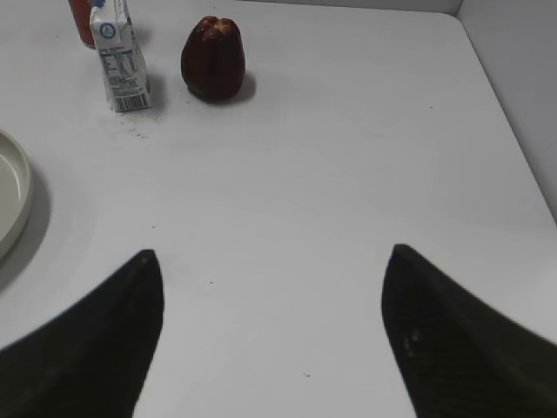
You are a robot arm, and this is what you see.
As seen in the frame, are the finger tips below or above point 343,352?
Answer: Above.
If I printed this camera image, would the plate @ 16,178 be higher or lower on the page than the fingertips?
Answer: Higher.
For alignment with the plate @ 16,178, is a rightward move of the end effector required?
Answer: No.
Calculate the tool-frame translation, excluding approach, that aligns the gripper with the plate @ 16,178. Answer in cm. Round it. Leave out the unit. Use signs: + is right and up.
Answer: (-22, -7)
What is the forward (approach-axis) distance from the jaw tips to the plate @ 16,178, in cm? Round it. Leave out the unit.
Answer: 26
